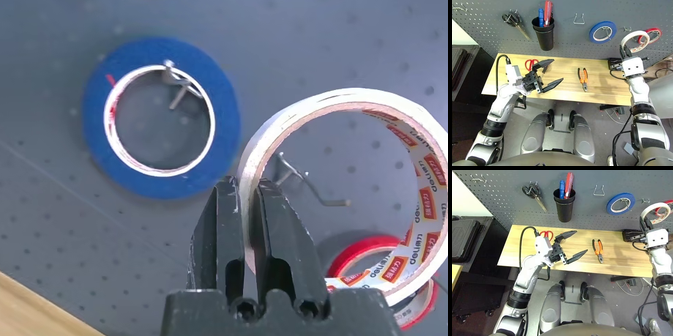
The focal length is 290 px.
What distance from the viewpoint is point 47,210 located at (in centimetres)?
24.9

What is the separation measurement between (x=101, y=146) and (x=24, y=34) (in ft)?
0.325

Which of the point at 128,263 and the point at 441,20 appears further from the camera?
the point at 128,263

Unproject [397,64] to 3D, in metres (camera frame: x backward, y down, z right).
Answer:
(-0.194, -0.070, 0.117)

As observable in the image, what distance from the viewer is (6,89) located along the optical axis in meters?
0.222

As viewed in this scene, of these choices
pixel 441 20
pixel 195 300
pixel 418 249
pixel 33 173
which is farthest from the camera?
pixel 33 173

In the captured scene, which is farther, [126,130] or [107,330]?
[107,330]

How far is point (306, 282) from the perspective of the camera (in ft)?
0.237

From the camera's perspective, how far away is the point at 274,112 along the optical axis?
21.0 cm

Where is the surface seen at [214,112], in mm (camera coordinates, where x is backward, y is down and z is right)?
(-204, -39, -7)

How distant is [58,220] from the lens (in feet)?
0.822

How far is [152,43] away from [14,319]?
10.25 inches

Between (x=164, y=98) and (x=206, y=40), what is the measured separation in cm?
5.0

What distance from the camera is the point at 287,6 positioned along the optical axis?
190 mm

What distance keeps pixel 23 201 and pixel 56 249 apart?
52 millimetres

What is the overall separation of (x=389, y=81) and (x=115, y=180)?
0.692 ft

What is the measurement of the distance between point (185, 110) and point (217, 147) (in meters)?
0.036

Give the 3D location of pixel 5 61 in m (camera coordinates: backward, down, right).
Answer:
(-0.216, -0.081, -0.166)

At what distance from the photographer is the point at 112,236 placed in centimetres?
25.1

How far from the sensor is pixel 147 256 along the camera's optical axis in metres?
0.254

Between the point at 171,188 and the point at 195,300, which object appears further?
the point at 171,188

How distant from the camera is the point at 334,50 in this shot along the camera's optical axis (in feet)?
0.640

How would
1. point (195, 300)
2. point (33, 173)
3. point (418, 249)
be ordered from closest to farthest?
point (195, 300) < point (418, 249) < point (33, 173)
